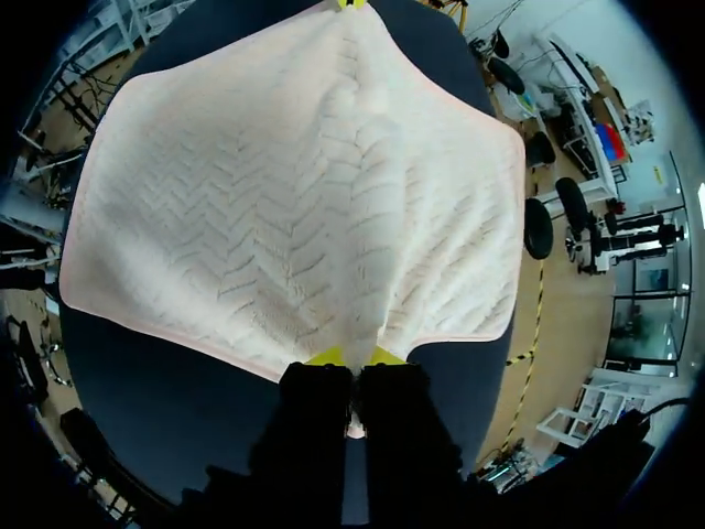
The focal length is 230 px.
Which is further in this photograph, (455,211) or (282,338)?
(455,211)

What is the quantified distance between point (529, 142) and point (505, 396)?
181.0 centimetres

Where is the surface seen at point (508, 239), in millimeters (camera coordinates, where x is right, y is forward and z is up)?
(204, 267, 30)

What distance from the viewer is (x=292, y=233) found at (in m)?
0.175

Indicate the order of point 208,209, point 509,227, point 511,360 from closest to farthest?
1. point 208,209
2. point 509,227
3. point 511,360

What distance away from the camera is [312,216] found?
17.9cm

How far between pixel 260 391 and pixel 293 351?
8.1cm

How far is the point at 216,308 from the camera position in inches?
6.39

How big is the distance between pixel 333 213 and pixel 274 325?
100 millimetres

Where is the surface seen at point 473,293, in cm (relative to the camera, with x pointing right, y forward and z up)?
(13.8, 25.3, -3.8)

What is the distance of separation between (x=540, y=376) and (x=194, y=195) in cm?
225.1

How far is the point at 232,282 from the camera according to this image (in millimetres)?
165

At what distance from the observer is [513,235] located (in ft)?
0.888

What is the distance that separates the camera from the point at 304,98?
0.186m

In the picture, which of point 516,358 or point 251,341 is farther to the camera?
point 516,358

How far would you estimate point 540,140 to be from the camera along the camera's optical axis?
1.089 m

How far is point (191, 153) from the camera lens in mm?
162

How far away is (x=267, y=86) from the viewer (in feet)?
0.586

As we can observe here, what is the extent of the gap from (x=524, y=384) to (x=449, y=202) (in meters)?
1.832

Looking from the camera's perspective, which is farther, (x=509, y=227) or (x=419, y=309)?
(x=509, y=227)

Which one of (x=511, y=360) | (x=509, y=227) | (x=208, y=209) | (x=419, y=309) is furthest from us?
(x=511, y=360)

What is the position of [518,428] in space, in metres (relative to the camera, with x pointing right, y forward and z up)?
(1.364, 1.222, -1.414)

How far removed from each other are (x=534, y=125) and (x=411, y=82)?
210.1 centimetres
